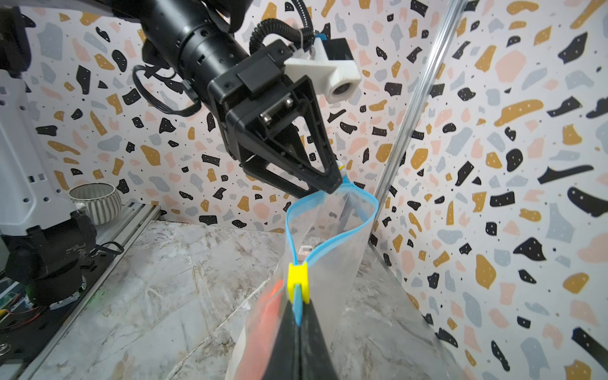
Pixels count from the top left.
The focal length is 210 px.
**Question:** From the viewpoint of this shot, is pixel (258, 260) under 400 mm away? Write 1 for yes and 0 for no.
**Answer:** 0

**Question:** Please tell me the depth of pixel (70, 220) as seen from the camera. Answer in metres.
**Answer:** About 0.327 m.

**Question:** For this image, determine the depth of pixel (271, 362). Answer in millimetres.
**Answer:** Depth: 61 mm.

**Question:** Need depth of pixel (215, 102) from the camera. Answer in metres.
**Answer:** The camera is 0.147 m from pixel (215, 102).

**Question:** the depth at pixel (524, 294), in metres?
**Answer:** The camera is 0.388 m from pixel (524, 294).

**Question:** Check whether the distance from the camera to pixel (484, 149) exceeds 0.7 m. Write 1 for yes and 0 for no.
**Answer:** 0

